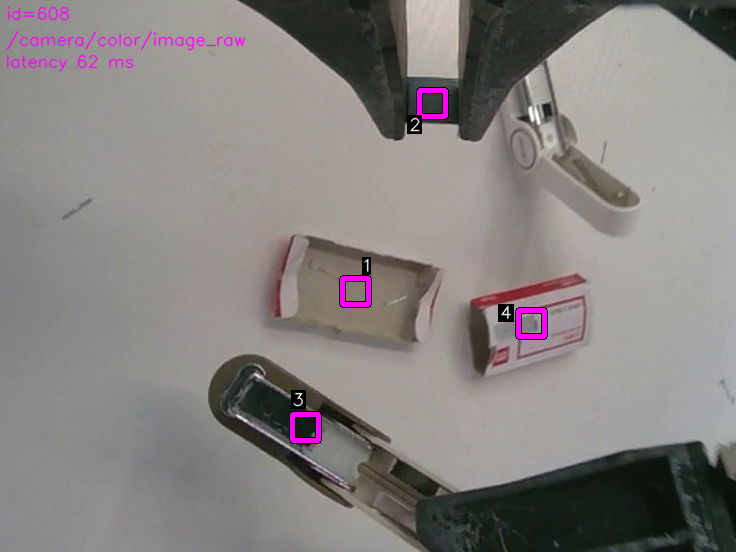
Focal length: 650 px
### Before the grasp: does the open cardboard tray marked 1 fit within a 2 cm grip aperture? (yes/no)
No.

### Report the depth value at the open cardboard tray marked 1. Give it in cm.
30

